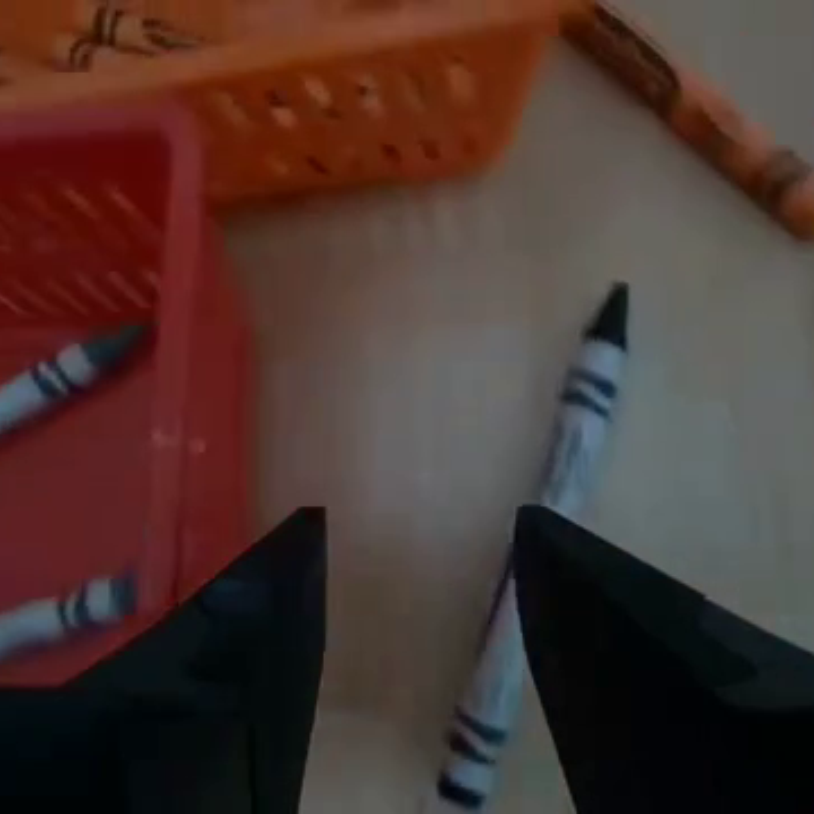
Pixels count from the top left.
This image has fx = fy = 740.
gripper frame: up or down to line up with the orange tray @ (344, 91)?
For pointing at the orange tray @ (344, 91), the required vertical shift in the gripper's own frame is up.
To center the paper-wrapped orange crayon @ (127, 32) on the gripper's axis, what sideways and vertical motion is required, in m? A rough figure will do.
The gripper should go 0.06 metres left and 0.08 metres up.
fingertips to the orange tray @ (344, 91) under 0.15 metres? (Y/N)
Y.
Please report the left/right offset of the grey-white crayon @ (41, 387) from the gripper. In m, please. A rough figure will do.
Probably 0.07 metres left.
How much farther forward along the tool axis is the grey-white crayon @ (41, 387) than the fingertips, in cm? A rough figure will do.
5 centimetres forward.
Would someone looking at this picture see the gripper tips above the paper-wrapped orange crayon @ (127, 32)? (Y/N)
N.
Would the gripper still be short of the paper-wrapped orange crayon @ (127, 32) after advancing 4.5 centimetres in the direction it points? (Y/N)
Y.
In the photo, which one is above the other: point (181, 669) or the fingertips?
In the photo, the fingertips are above point (181, 669).
